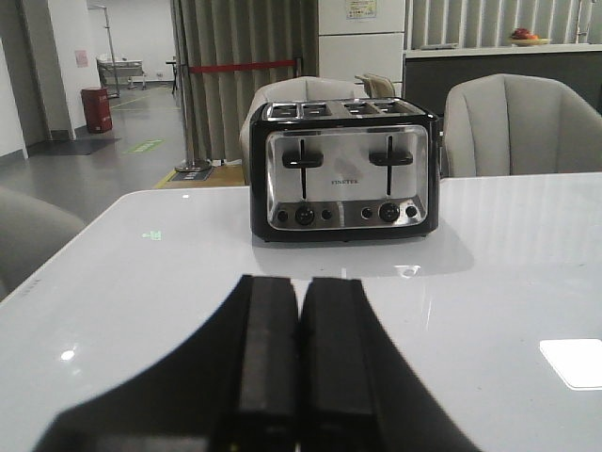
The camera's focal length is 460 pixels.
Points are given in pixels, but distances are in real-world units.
### need distance point [14, 196] to point [493, 150]
About 123.1 centimetres.

### Would you say point [499, 152] is behind point [184, 317], depth-wise, from the camera's view? (yes/no)
Yes.

### how far apart point [97, 426] and point [499, 152]
About 148.7 centimetres.

### I'd like the distance from the camera to point [498, 197].
About 82.3 centimetres.

### Is point [97, 426] in excess of 2.6 centimetres from the lens? (yes/no)
Yes.

